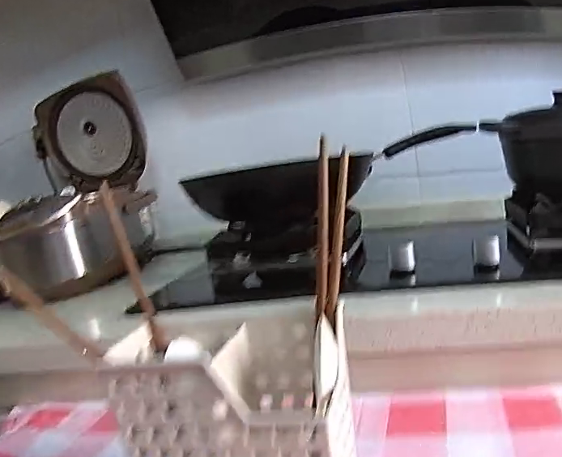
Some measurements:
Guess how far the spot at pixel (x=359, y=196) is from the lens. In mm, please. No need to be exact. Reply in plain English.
Somewhere near 1051 mm.
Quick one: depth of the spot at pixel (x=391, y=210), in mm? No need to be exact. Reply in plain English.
Maybe 1019 mm.
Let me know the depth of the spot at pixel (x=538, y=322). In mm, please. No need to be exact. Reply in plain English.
415 mm from the camera.
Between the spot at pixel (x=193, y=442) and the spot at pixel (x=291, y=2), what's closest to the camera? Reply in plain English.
That's the spot at pixel (x=193, y=442).
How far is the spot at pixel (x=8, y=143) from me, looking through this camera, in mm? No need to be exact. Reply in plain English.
It's roughly 1260 mm from the lens.
